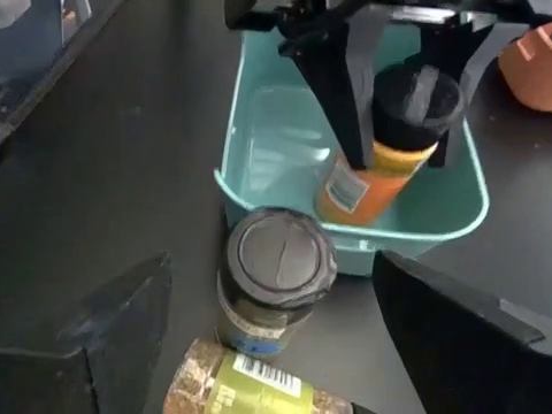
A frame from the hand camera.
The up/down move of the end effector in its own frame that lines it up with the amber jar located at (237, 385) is 8.2 centimeters down.
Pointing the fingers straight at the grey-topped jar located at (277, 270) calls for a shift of 0.5 centimeters to the right and 1.5 centimeters down.
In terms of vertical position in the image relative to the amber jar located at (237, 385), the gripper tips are further up.
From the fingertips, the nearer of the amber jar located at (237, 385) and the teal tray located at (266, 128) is the amber jar.
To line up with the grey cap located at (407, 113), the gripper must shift right.
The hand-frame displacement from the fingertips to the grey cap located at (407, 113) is 7.2 centimeters to the right, 3.4 centimeters up and 8.9 centimeters forward.
